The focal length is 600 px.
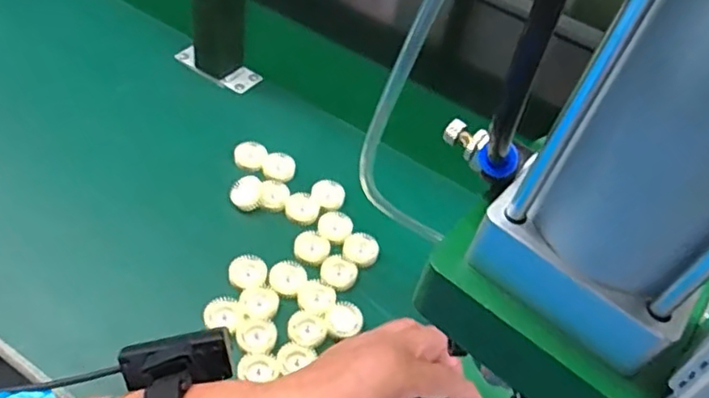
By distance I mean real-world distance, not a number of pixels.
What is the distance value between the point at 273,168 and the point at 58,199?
0.664 ft

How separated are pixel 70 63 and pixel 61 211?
23.1 cm

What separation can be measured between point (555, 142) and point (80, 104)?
58.5 cm

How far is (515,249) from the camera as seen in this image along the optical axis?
8.46 inches

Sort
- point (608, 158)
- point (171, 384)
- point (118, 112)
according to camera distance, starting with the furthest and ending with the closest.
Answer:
1. point (118, 112)
2. point (171, 384)
3. point (608, 158)

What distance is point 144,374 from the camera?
1.220 feet

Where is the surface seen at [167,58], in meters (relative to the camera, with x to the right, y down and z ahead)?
(-0.219, -0.165, 0.700)

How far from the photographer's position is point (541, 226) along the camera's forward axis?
212mm

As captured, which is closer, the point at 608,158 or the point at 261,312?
the point at 608,158

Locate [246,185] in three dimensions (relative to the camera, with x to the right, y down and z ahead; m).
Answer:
(-0.103, -0.013, 0.569)

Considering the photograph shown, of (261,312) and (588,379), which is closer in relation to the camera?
(588,379)

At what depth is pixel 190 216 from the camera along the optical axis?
560mm

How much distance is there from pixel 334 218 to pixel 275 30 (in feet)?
1.080

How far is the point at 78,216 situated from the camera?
54.7 centimetres

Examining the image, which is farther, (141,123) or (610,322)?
(141,123)

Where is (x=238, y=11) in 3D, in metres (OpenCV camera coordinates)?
(-0.126, -0.203, 0.644)

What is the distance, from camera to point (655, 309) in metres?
0.196

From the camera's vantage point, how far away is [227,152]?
60.9 cm

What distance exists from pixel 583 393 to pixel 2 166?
0.567 m

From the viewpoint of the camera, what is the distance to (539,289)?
217 millimetres

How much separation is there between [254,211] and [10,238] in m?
0.212

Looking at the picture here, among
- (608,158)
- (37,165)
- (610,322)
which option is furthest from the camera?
(37,165)

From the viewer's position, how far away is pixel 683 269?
0.601 ft
